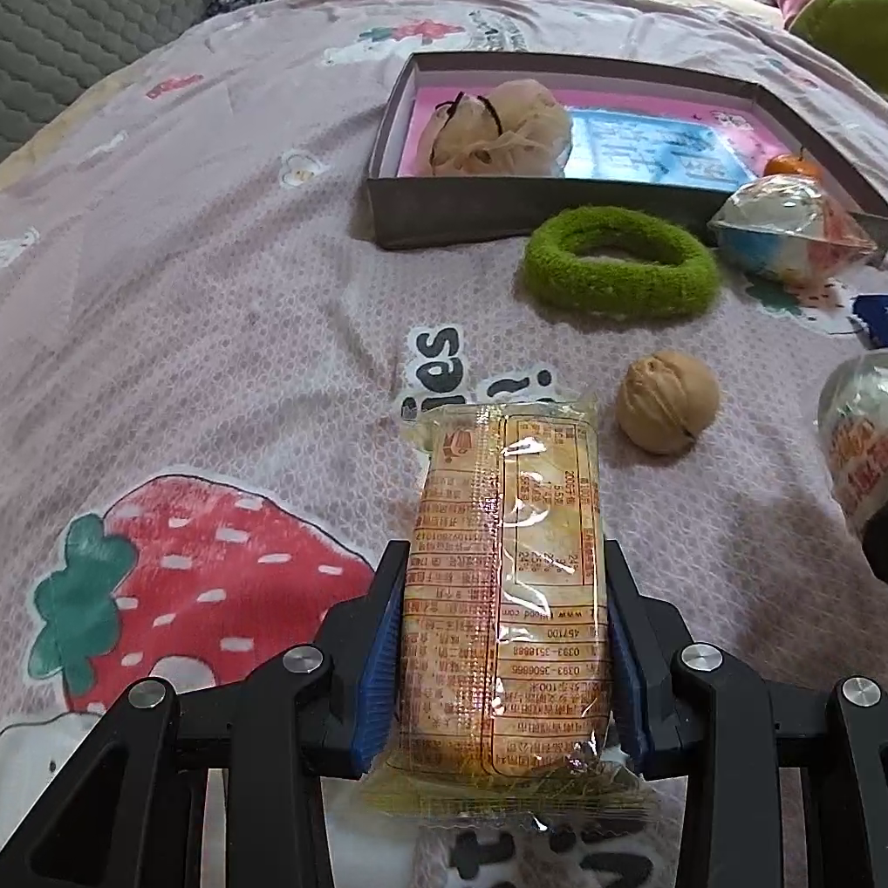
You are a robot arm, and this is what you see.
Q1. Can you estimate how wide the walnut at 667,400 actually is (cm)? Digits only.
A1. 3.0

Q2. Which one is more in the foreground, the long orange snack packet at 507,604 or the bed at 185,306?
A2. long orange snack packet

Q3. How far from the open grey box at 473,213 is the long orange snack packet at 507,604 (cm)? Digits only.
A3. 18.9

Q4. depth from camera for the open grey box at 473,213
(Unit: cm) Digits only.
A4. 23.4

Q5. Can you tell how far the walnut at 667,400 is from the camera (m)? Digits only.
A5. 0.152

